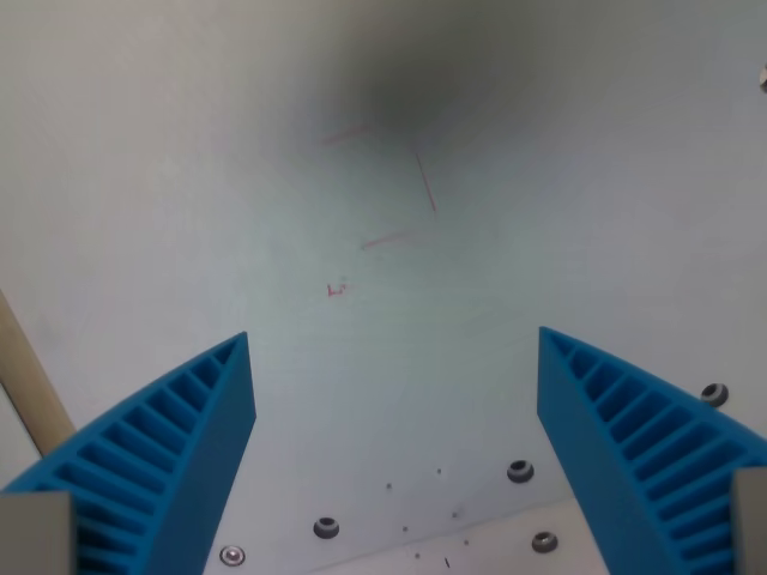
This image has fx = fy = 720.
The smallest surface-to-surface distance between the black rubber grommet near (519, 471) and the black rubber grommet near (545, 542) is 42 mm.
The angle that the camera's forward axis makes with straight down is 18 degrees.
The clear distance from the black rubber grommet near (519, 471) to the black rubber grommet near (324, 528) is 119 mm.
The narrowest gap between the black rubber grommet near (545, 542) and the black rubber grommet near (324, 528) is 134 mm.
